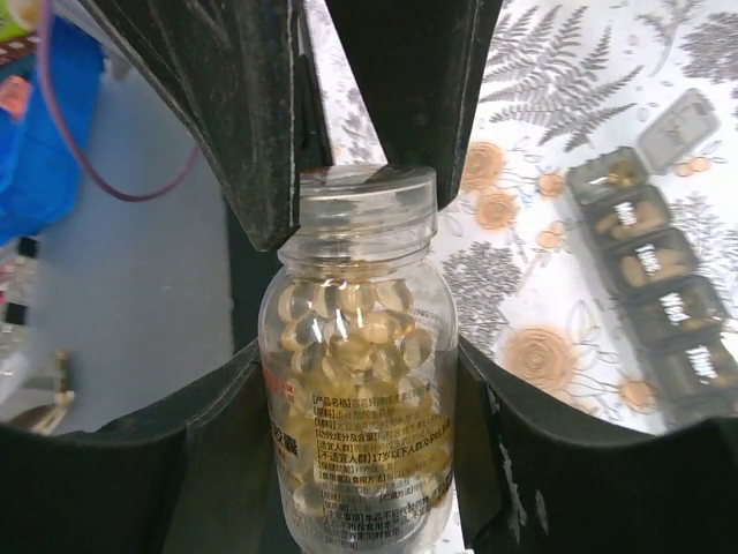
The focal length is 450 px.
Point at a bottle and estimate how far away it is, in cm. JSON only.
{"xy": [360, 334], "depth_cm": 9.6}
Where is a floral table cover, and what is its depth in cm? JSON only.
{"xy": [580, 74], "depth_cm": 31.2}
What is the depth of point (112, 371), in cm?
48.1
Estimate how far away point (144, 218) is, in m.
0.541
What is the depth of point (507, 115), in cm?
33.1
